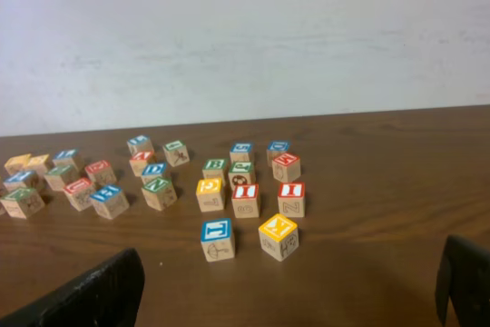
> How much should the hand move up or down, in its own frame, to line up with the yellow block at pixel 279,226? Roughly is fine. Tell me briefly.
It's 12 centimeters down in the gripper's frame.
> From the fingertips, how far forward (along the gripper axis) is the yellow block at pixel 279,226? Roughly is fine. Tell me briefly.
Roughly 18 centimeters ahead of the tips.
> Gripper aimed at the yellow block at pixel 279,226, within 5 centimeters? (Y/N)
N
